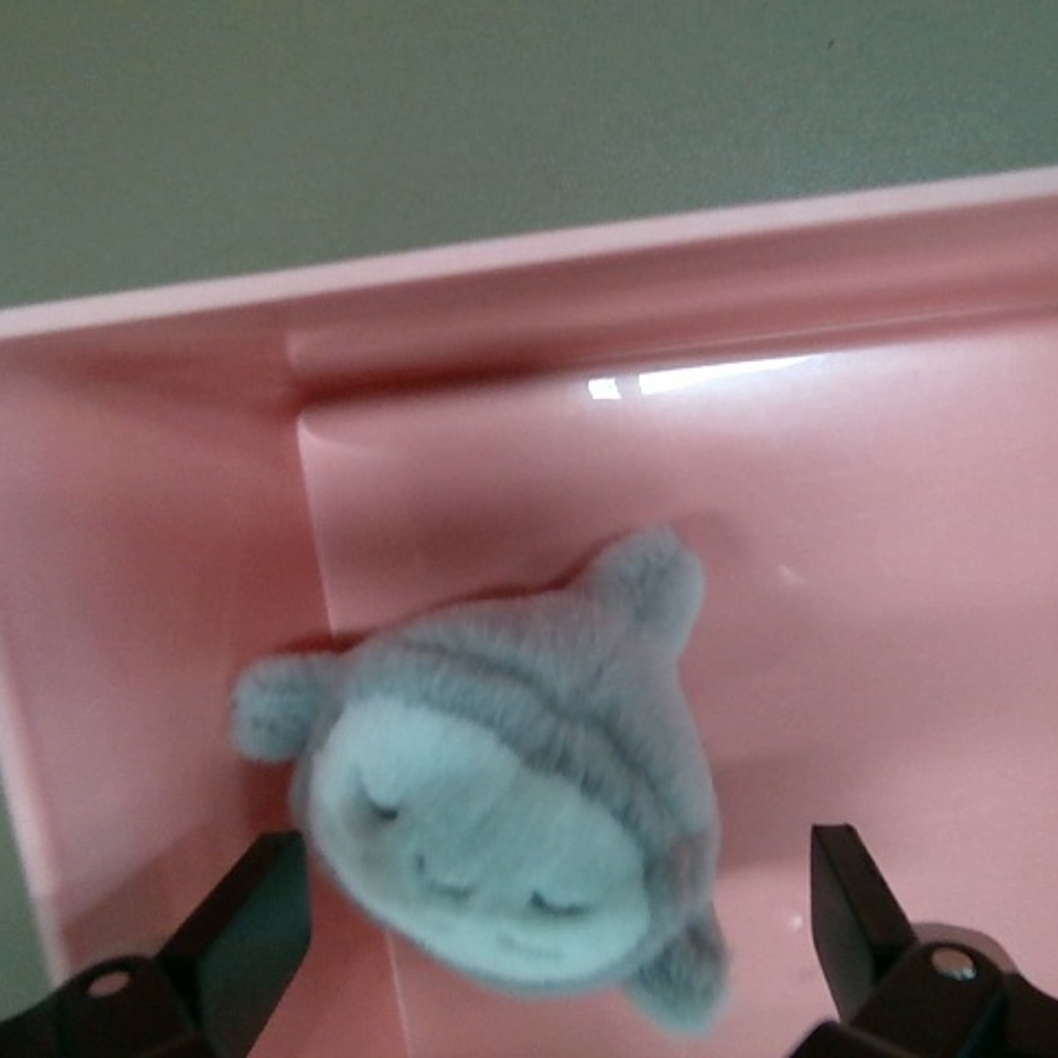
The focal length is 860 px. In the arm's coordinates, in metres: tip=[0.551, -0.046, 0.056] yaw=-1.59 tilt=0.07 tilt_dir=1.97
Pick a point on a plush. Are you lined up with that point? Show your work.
Plush: at (503, 818)
Going straight down, the gripper lands at: (559, 842)
Error right in the image ≈ -0.007 m
Error up in the image ≈ 0.014 m
Image right, in the arm's axes = (cos(yaw), sin(yaw)) = (cos(-1.59), sin(-1.59)) = (-0.019, -1.000)
Image up, in the arm's axes = (-sin(yaw), cos(yaw)) = (1.000, -0.019)
Move = error right × image right + error up × image up = -0.007 × (-0.019, -1.000) + 0.014 × (1.000, -0.019) = (0.014, 0.007) m
New position = tip + move = (0.551, -0.046) + (0.014, 0.007) = (0.565, -0.039) m
Distance to move = √(0.014² + 0.007²) = 0.016 m
Lined up (within 0.02 m)? 0.016 < 0.02, so yes
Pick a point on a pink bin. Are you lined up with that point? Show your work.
Pink bin: at (569, 245)
Going straight down, the gripper lands at: (559, 842)
Error right in the image ≈ 0.009 m
Error up in the image ≈ 0.103 m
Image right, in the arm's axes = (cos(yaw), sin(yaw)) = (cos(-1.59), sin(-1.59)) = (-0.019, -1.000)
Image up, in the arm's axes = (-sin(yaw), cos(yaw)) = (1.000, -0.019)
Move = error right × image right + error up × image up = 0.009 × (-0.019, -1.000) + 0.103 × (1.000, -0.019) = (0.103, -0.011) m
New position = tip + move = (0.551, -0.046) + (0.103, -0.011) = (0.654, -0.057) m
Distance to move = √(0.103² + (-0.011)²) = 0.104 m
Lined up (within 0.02 m)? 0.104 ≥ 0.02, so no
